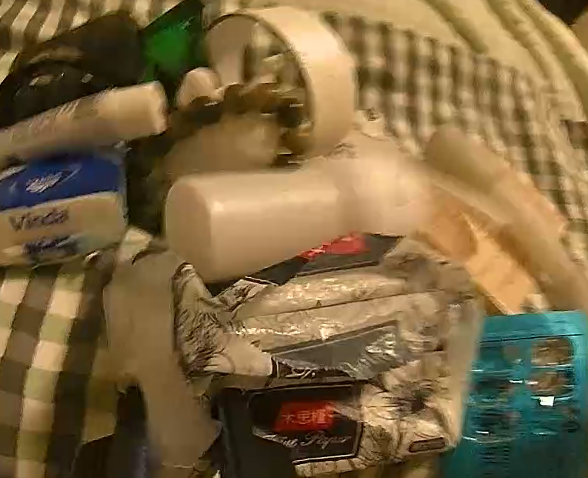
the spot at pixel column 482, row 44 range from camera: 13.6 inches
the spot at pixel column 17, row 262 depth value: 5.1 inches
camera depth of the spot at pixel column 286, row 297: 5.0 inches
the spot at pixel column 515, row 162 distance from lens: 12.3 inches
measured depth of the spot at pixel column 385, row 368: 5.0 inches
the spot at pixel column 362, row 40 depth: 11.8 inches
